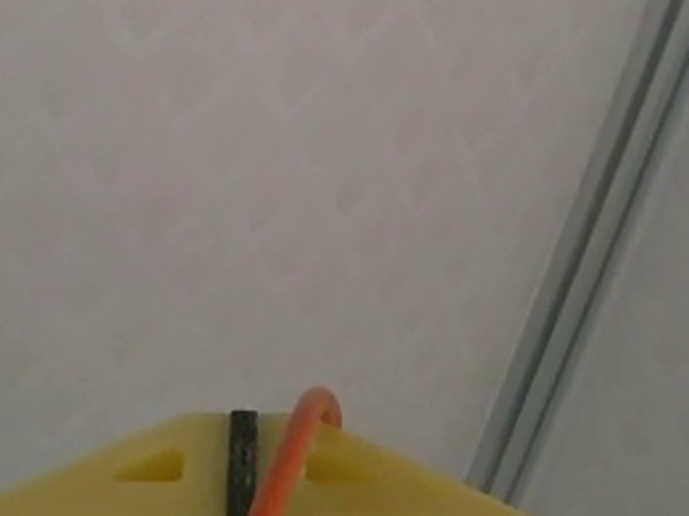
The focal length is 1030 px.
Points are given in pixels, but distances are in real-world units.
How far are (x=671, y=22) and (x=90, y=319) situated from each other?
42.4cm

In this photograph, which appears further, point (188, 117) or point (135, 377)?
point (135, 377)

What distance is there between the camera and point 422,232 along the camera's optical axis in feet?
2.079

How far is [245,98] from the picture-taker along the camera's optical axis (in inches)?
18.64

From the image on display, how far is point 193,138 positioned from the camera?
0.465m

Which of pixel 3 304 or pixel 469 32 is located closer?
pixel 3 304

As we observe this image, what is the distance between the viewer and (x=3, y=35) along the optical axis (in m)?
0.371

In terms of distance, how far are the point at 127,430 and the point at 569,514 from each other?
16.72 inches

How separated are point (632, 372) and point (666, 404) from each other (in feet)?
0.102

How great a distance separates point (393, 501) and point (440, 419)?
710 millimetres

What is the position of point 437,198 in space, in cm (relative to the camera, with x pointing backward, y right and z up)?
(-62.4, 5.4, 3.7)

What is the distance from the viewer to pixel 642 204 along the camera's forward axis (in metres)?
0.730

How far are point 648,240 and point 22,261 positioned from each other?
463 millimetres

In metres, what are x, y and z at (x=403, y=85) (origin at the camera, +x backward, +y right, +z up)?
(-0.547, 0.031, 0.092)

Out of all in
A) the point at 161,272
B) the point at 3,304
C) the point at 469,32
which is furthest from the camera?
the point at 469,32

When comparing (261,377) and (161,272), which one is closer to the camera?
(161,272)

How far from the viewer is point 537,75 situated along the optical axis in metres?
0.628

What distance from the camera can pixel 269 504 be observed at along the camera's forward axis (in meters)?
0.073

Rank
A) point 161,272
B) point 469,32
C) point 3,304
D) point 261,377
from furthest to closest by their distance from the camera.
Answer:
point 261,377 → point 469,32 → point 161,272 → point 3,304

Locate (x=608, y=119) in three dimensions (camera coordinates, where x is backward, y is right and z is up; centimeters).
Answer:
(-70.9, 17.7, 9.5)

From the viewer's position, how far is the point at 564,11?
0.612m

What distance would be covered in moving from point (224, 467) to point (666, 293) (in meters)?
0.695

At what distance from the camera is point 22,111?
1.297 feet
